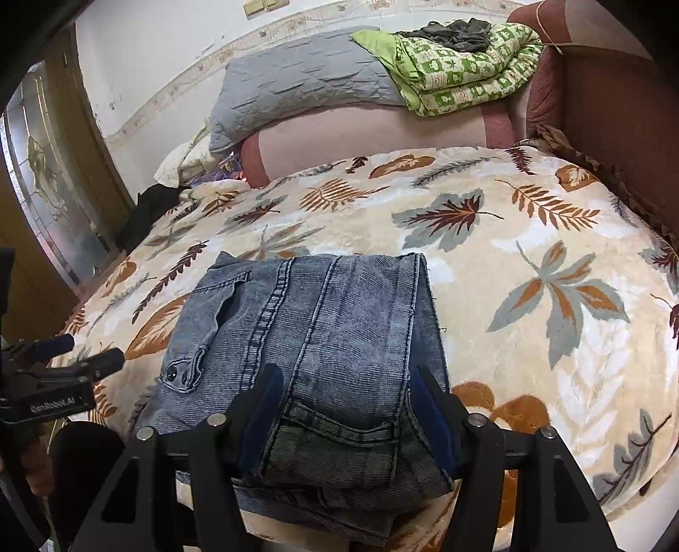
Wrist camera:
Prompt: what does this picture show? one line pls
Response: A gripper's view of a folded denim garment on a bed with a leaf-patterned blanket and pillows behind.

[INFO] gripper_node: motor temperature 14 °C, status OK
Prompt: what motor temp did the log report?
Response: The log reported a motor temperature of 14 °C.

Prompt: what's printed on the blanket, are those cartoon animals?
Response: No, it's a leaf print.

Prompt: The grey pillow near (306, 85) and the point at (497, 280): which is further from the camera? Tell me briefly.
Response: That's the grey pillow near (306, 85).

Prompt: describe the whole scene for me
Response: A bed is covered with a cream blanket printed with brown, grey and orange leaves, and a folded denim garment lies near the front edge. Pillows and a green and white patterned cloth are piled at the back against a pale wall. Dark gripper jaws reach in from the bottom, and part of another device shows at the left.

